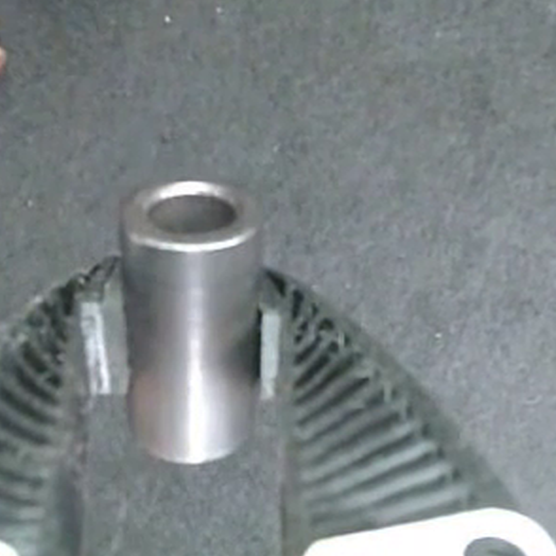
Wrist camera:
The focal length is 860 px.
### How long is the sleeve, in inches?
roughly 1.6 inches

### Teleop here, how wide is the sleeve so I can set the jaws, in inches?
roughly 0.7 inches

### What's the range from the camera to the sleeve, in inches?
roughly 4.4 inches

